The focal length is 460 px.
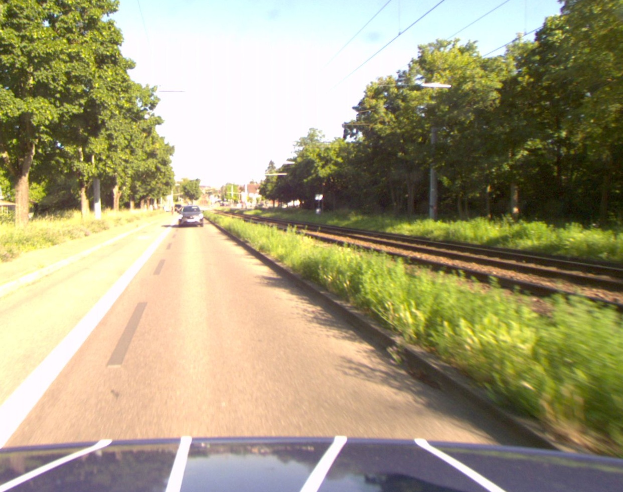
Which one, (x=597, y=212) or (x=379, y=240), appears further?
(x=597, y=212)

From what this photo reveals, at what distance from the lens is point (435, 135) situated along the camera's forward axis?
36452 millimetres

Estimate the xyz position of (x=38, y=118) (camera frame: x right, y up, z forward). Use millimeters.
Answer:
(-8792, 4082, 12824)

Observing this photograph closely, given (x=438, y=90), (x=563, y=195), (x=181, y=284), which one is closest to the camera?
(x=181, y=284)

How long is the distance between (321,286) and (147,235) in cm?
1842

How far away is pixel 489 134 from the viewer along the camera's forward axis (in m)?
27.7

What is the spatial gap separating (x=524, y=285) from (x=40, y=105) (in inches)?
548

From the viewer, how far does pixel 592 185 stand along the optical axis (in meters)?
37.8

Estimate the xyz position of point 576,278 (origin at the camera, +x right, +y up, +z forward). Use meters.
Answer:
(5.48, -0.63, 12.10)

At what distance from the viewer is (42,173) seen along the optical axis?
21.8 m

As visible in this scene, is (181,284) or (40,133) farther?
(40,133)

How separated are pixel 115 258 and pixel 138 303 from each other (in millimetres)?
7405

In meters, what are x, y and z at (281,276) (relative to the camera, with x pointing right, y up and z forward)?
(-0.76, -0.66, 10.24)

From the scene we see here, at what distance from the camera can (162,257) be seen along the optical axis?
14139 mm

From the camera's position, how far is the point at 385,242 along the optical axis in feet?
68.9

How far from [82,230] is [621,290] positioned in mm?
19026

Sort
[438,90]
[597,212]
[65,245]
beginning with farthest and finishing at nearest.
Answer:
1. [597,212]
2. [438,90]
3. [65,245]

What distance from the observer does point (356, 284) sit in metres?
7.33

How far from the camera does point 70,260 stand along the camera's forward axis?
40.9 feet

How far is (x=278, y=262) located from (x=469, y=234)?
30.6 feet

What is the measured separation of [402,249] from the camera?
17367 millimetres

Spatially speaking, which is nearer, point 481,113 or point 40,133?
point 40,133

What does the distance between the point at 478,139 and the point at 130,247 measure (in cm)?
1995
